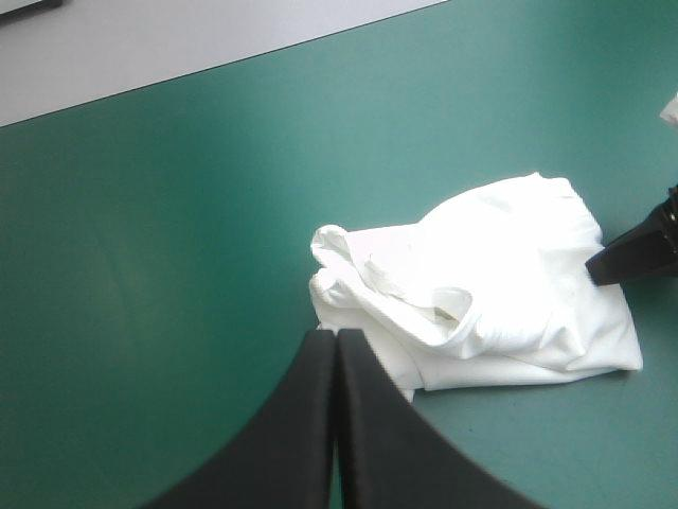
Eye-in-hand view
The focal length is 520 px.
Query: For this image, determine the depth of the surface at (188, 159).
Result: 568 millimetres.
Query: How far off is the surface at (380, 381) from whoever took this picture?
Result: 92 millimetres.
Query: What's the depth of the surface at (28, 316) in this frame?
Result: 502 millimetres.
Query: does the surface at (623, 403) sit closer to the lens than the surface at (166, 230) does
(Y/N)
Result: Y.
